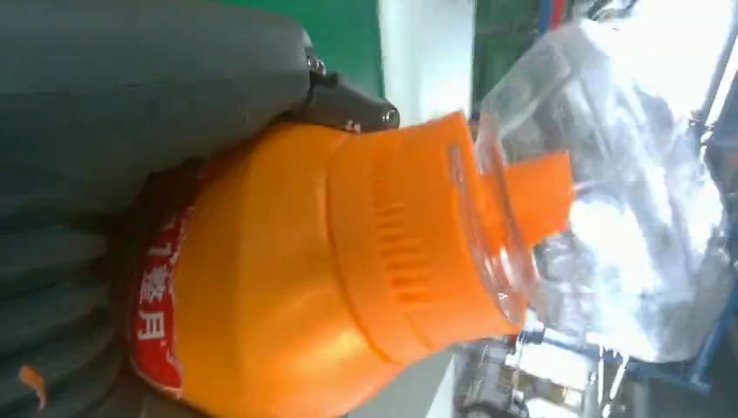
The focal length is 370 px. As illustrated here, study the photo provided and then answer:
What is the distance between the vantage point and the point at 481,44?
1.952 m

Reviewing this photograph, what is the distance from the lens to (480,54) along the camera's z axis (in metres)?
1.971

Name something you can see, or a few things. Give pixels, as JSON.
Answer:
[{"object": "bottle", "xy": [305, 288]}]
